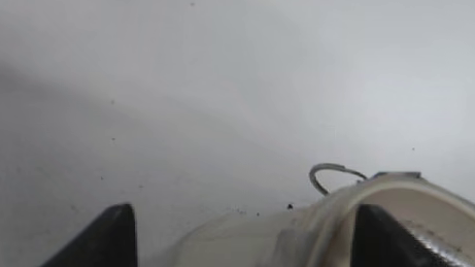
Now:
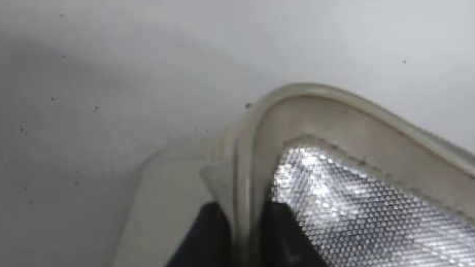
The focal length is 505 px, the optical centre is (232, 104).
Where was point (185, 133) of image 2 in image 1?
[219, 212]
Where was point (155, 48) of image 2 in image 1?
[192, 133]
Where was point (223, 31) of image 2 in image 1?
[252, 118]
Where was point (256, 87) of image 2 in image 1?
[282, 169]
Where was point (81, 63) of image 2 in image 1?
[127, 145]
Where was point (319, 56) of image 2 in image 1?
[337, 142]
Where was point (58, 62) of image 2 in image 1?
[106, 144]
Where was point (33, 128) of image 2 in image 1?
[82, 205]
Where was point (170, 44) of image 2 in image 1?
[206, 129]
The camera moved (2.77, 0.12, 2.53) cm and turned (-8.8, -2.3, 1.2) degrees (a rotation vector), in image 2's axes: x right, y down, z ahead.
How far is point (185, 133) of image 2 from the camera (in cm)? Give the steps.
Match in image 1: (219, 212)
Lens distortion: small
Without the rotation = (219, 212) rotated by (8.8, 2.3, -1.2) degrees = (241, 133)
Disparity in x = 241 − 185 = 56 px
Pixels from centre = 241 − 232 = 9 px
Depth = (focal length × move right − pixels from centre × move ahead) / disparity = (505 × 2.77 − 9 × 2.53) / 56 = (1398.85 − 22.77) / 56 = 1376.08 / 56 = 24.6 cm
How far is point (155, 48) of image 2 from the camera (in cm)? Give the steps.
Match in image 1: (192, 133)
Lens distortion: small
Without the rotation = (192, 133) rotated by (8.8, 2.3, -1.2) degrees = (212, 56)
Disparity in x = 212 − 155 = 57 px
Pixels from centre = 212 − 232 = -20 px
Depth = (focal length × move right − pixels from centre × move ahead) / disparity = (505 × 2.77 − (-20) × 2.53) / 57 = (1398.85 − (-50.6)) / 57 = 1449.45 / 57 = 25.4 cm
